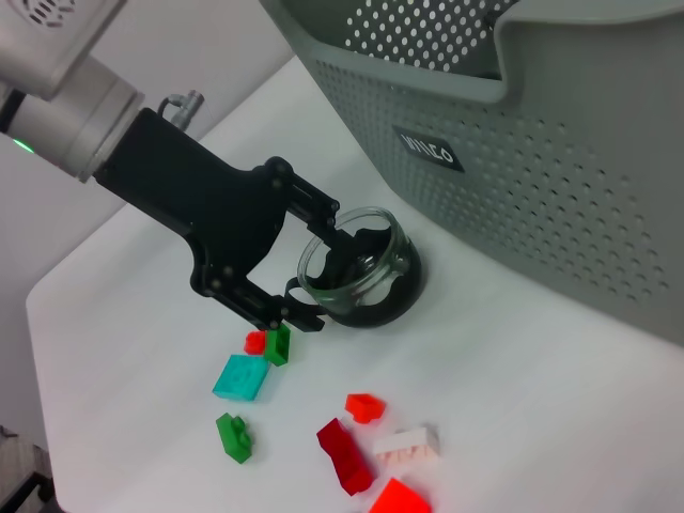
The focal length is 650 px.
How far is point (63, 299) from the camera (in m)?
0.718
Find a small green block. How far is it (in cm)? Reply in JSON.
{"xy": [236, 440], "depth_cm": 40.2}
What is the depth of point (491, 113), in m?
0.255
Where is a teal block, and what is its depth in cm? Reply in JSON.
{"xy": [241, 379], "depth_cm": 44.2}
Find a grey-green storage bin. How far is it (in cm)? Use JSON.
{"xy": [530, 133], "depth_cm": 24.6}
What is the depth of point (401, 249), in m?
0.393
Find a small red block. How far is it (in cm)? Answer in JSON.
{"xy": [364, 406], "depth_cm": 36.3}
